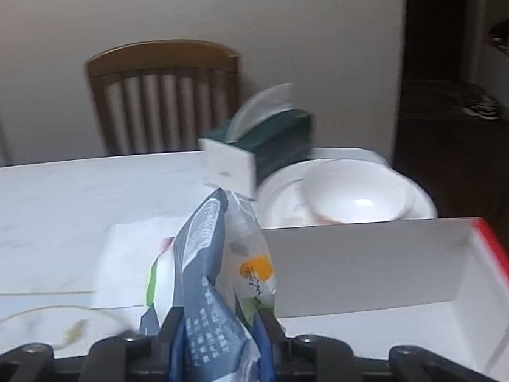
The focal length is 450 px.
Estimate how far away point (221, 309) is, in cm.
12.4
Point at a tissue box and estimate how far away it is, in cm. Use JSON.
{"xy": [240, 165], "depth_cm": 57.1}
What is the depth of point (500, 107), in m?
2.429
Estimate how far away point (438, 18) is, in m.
2.594
